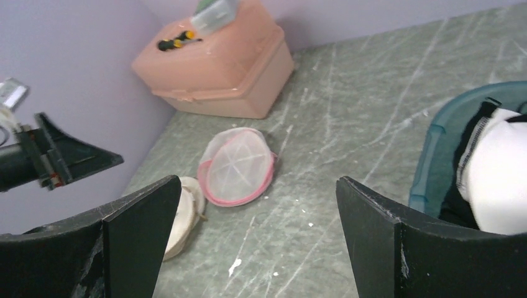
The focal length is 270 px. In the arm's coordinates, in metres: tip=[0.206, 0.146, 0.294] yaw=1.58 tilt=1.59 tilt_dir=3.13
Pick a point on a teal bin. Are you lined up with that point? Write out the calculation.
Teal bin: pixel (434, 172)
Where the gripper would land, going straight down: (380, 294)
Offset right in the image ≈ 0.107 m
Offset up in the image ≈ 0.101 m
Image right, in the arm's axes = (cos(yaw), sin(yaw)) = (cos(1.58), sin(1.58)) = (-0.009, 1.000)
Image up, in the arm's axes = (-sin(yaw), cos(yaw)) = (-1.000, -0.009)
Move = offset right × image right + offset up × image up = 0.107 × (-0.009, 1.000) + 0.101 × (-1.000, -0.009) = (-0.102, 0.106) m
Target = tip + move = (0.206, 0.146) + (-0.102, 0.106) = (0.104, 0.252) m
Distance to move = √((-0.102)² + 0.106²) = 0.147 m
Lined up (within 0.02 m)? 0.147 ≥ 0.02, so no
